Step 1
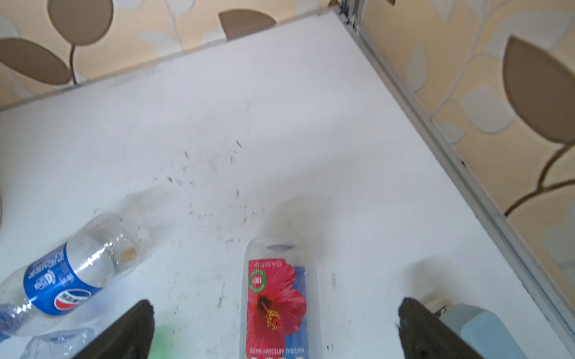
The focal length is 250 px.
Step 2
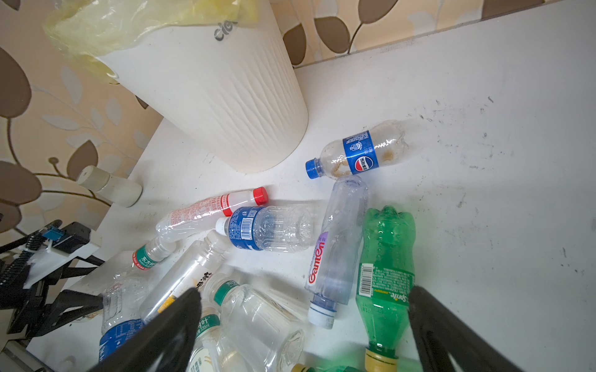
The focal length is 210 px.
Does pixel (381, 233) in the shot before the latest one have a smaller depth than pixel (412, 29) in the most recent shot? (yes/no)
yes
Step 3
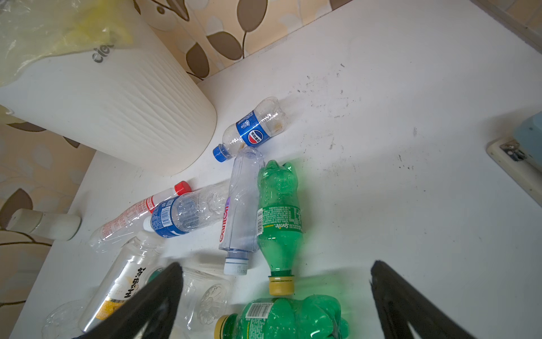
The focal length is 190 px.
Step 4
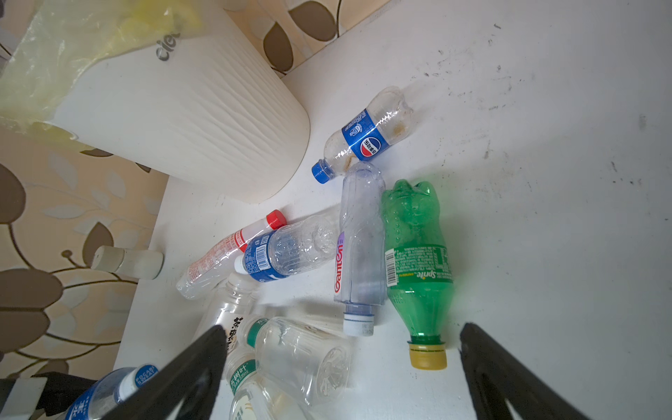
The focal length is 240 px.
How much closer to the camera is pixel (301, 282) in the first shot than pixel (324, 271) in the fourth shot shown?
4.8 inches
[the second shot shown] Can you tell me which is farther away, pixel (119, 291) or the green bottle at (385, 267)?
pixel (119, 291)
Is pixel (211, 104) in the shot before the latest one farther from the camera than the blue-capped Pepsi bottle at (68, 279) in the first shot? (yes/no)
yes
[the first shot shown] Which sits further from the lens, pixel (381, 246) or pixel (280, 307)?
pixel (381, 246)
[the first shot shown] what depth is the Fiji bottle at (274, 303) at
about 7.5 inches
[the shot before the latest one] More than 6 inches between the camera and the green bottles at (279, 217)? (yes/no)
yes
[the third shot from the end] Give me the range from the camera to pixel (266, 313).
about 9.9 inches
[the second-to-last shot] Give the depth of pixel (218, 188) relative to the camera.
about 12.4 inches
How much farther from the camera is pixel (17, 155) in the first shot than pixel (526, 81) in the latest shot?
2.8 inches
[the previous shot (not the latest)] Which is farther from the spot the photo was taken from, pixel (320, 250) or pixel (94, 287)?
pixel (94, 287)
